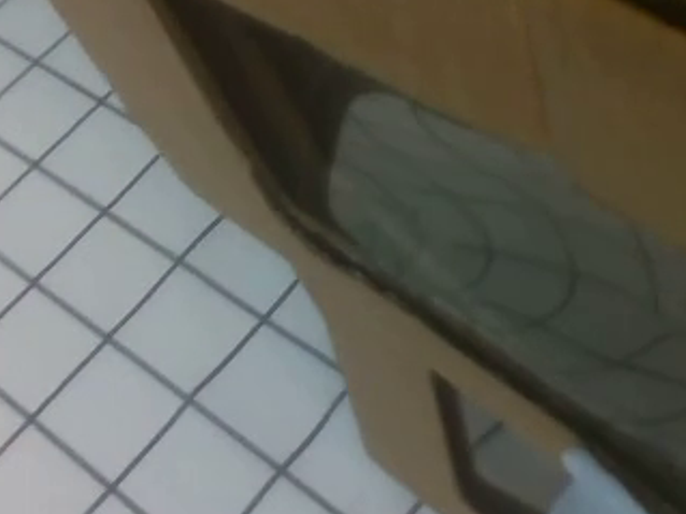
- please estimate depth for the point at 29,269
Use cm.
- 51.8 cm
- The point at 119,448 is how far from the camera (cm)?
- 46.6 cm
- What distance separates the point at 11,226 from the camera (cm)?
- 53.2 cm
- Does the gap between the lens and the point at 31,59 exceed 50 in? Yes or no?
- no
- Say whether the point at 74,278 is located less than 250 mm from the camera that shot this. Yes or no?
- no
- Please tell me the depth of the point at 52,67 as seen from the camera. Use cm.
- 57.4 cm
